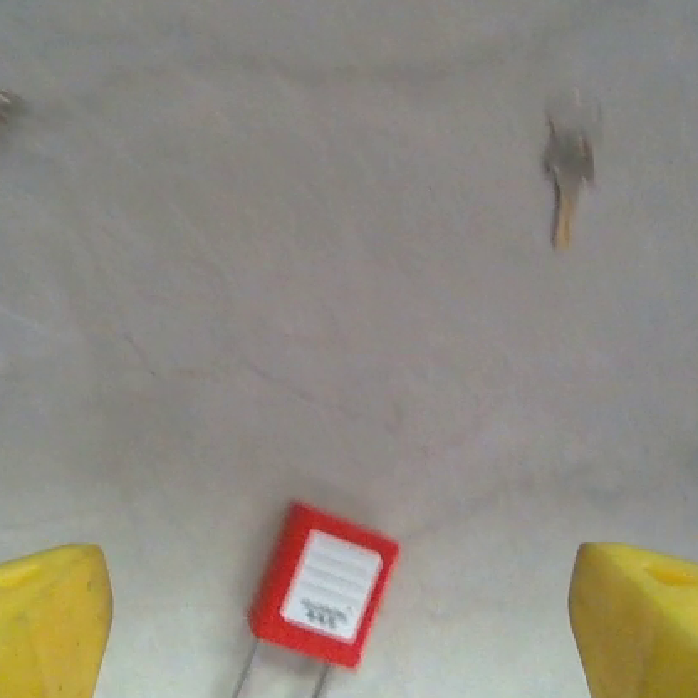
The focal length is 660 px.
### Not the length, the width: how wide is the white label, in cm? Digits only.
2.7

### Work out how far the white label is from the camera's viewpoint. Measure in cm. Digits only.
22.0

